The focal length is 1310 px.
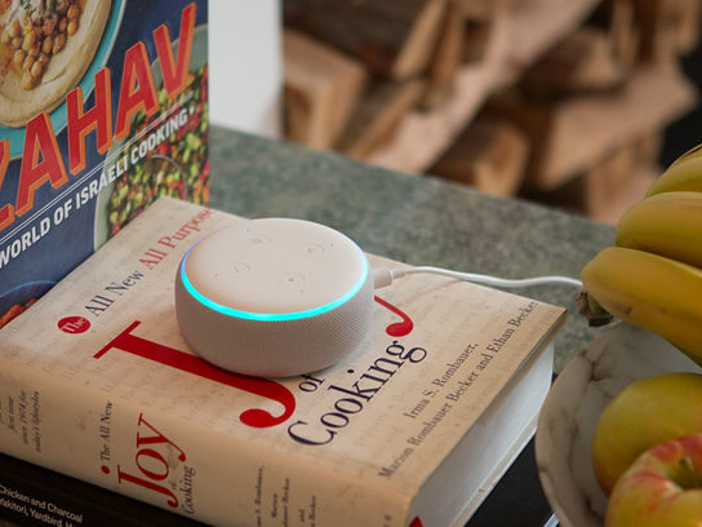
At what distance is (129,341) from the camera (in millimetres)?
670

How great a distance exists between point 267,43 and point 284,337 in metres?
0.63

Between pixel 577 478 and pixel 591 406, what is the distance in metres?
0.04

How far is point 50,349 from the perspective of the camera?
2.16 ft

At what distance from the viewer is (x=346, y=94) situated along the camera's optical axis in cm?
151

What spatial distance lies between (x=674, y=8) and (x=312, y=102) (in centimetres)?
103

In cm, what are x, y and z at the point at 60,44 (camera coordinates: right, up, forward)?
(-15, 11, 67)

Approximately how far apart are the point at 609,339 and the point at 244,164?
43 cm

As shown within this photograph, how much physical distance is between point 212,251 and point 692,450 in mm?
260

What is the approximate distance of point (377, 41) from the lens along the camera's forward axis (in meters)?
1.55

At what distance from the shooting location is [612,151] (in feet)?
7.27

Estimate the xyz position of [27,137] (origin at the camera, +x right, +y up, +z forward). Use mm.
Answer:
(-165, 64, 664)

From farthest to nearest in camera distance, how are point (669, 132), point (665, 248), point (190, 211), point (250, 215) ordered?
1. point (669, 132)
2. point (250, 215)
3. point (190, 211)
4. point (665, 248)

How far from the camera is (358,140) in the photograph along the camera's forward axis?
1.57 metres

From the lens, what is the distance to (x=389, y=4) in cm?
156

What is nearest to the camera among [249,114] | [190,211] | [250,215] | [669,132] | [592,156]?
[190,211]

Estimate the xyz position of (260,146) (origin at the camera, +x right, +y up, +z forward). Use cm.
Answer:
(-7, 9, 106)

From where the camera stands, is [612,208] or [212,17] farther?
[612,208]

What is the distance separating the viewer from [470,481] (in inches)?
25.4

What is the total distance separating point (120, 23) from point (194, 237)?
0.43 feet

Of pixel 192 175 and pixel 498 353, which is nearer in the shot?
pixel 498 353

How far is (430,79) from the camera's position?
1.69m
